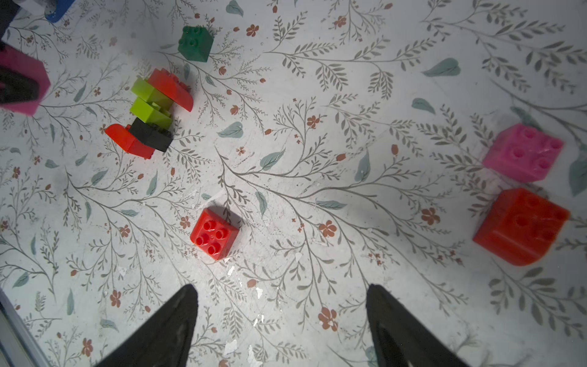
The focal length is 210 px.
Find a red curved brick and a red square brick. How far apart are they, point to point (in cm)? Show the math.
Red curved brick: at (520, 228), depth ≈ 15.1 cm
Red square brick: at (214, 233), depth ≈ 21.1 cm
Offset in the image plane ≈ 24.7 cm
Depth offset = 21.1 - 15.1 = 6.0 cm
Straight-line distance = √(offset in the image plane² + depth offset²) = √(24.7² + 6.0²) = 25.4 cm
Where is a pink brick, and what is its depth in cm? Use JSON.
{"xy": [522, 152], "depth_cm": 15.7}
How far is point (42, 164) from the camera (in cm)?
31.7
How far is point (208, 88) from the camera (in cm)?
26.5
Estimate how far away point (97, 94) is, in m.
0.31
